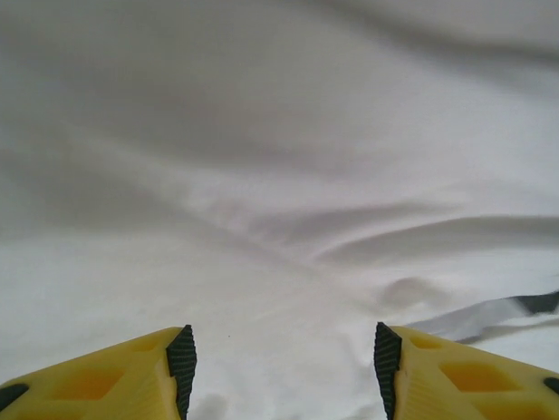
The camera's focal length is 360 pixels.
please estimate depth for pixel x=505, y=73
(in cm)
15.3 cm.
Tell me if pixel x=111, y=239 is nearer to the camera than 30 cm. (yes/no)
Yes.
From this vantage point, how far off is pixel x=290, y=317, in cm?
16.6 cm.
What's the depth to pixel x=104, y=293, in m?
0.135 m.
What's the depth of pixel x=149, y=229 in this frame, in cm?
13.2 cm.
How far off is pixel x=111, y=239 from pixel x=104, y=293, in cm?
2.3 cm.
